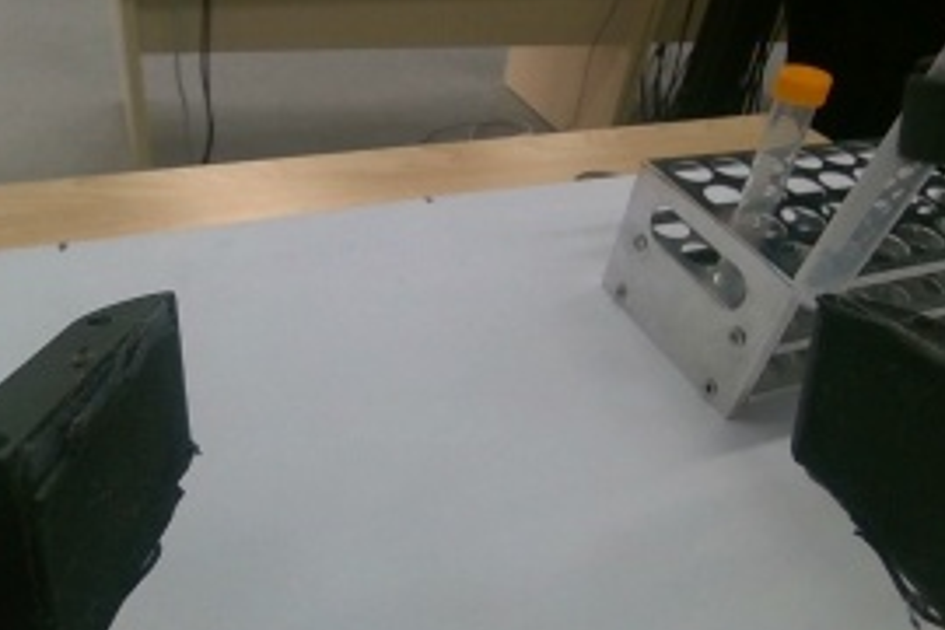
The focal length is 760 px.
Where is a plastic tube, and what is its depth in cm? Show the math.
Position in the image: (803, 85)
Endpoints: (752, 238), (808, 69)
Size in pixels = sqrt((808 - 752)**2 + (238 - 69)**2) = 178 px
Physical size ~ 7.2 cm
Distance = focal length * physical size / size in pixels = 760 * 7.2 / 178 = 30.7 cm
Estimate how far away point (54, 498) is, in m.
0.066
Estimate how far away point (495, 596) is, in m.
0.252
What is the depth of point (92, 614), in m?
0.073
